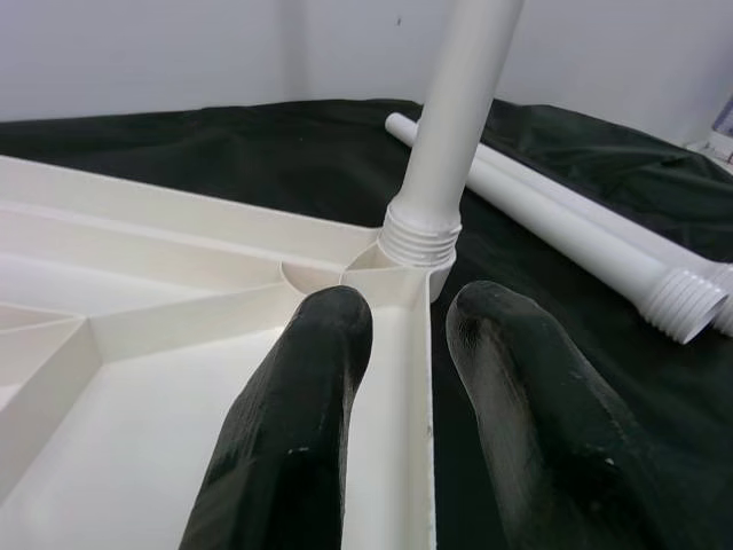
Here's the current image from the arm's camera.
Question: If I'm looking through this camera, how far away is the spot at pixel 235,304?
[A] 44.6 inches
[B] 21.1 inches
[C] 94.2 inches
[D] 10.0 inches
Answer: [D] 10.0 inches

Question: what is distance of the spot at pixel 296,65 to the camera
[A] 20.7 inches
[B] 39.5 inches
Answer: [A] 20.7 inches

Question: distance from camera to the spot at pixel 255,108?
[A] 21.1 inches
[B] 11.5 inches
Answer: [A] 21.1 inches

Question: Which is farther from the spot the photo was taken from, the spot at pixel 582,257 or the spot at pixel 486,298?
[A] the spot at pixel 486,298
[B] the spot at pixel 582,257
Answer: [B] the spot at pixel 582,257

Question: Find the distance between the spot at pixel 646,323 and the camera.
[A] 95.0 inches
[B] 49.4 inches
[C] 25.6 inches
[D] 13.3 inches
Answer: [D] 13.3 inches

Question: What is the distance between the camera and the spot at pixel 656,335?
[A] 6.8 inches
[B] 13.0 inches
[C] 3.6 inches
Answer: [B] 13.0 inches

